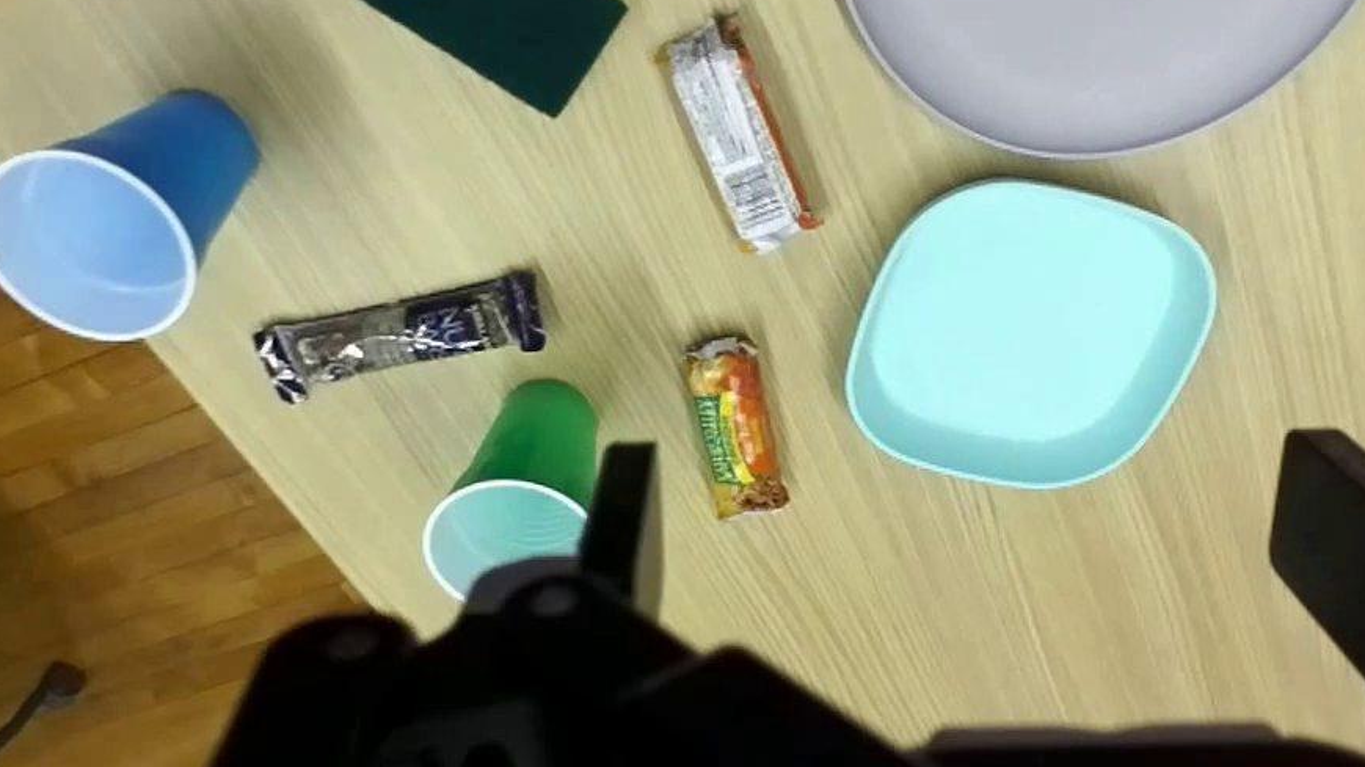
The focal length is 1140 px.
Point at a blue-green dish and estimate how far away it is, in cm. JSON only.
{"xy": [1031, 327], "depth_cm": 65.3}
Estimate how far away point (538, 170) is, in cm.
60.5
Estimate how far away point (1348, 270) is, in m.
0.64
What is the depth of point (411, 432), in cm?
69.5
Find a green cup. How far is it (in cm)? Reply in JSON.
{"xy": [524, 458], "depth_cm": 58.8}
